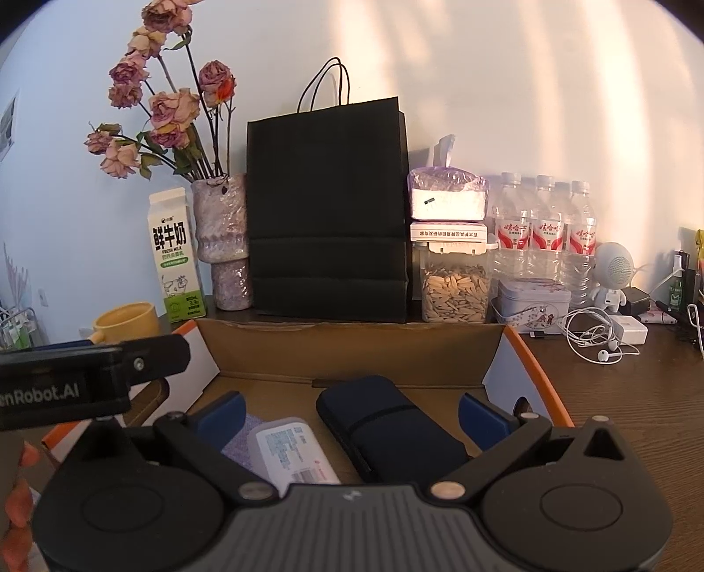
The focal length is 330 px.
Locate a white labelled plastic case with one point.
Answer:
(295,453)

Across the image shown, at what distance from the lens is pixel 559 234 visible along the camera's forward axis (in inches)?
17.27

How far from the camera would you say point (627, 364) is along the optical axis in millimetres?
311

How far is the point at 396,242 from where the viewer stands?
1.450 ft

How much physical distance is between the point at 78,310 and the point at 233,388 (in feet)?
3.604

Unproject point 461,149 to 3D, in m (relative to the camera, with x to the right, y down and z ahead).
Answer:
(0.181, -0.280, 0.473)

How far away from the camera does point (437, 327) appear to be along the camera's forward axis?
0.969ft

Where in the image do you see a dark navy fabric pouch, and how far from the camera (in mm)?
[387,423], 230 mm

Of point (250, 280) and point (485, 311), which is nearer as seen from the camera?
point (485, 311)

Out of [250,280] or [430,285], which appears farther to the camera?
[250,280]

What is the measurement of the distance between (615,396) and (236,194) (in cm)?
60.5

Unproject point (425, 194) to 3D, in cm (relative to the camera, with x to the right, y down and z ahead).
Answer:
(9.2, -15.7, 39.1)

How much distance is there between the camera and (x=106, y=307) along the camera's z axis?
85.6 cm

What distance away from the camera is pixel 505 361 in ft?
0.877

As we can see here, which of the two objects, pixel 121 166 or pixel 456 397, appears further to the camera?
pixel 121 166

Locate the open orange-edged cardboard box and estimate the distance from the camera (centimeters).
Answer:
(352, 348), 31.5 centimeters

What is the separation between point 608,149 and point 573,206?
15.3cm

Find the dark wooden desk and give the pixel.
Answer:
[638, 396]

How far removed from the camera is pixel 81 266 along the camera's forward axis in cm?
83.5

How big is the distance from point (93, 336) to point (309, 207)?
0.353 meters

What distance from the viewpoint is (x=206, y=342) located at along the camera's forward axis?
1.129 feet
